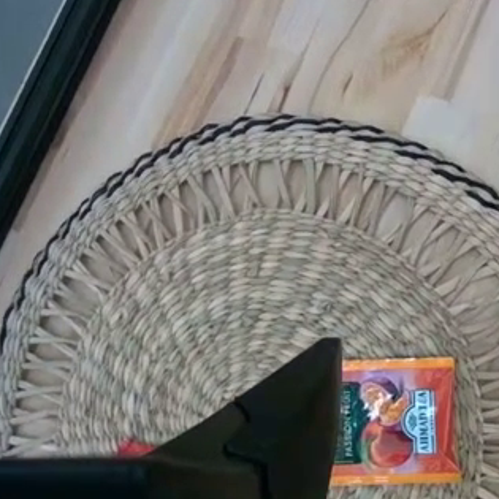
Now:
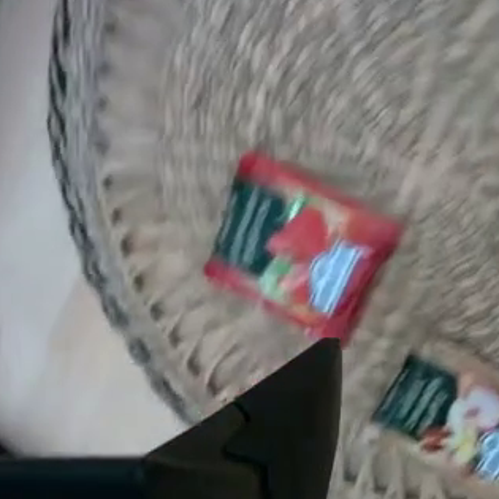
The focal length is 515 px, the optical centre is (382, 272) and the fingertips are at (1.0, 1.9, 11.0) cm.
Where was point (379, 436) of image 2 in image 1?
out of view
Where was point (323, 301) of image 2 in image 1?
out of view
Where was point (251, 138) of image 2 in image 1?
[126, 430]
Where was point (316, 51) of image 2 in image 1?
[165, 362]
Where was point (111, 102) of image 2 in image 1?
[25, 402]
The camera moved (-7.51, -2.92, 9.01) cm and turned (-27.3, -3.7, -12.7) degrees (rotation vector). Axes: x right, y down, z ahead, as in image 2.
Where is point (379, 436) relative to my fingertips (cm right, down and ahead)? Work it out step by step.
In image 1: out of view, so can't triangulate
Depth by eye ≈ 24.8 cm
Right of the camera = (x - centre x) × depth / focal length = (379 - 382) × 24.8 / 515 = -0.1 cm
Down from the camera = (y - centre y) × depth / focal length = (436 - 272) × 24.8 / 515 = 7.9 cm
Offset = (right, down, depth) - fingertips = (-0.1, 7.9, 24.8) - (1.0, 1.9, 11.0) = (-1.1, 6.0, 13.8) cm
Is that point where the fingertips would close? no
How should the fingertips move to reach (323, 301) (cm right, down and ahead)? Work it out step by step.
In image 1: out of view, so can't triangulate
Depth by eye ≈ 22.8 cm
Right of the camera = (x - centre x) × depth / focal length = (323 - 382) × 22.8 / 515 = -2.6 cm
Down from the camera = (y - centre y) × depth / focal length = (301 - 272) × 22.8 / 515 = 1.3 cm
Offset = (right, down, depth) - fingertips = (-2.6, 1.3, 22.8) - (1.0, 1.9, 11.0) = (-3.6, -0.6, 11.8) cm
Is that point where the fingertips would close? no
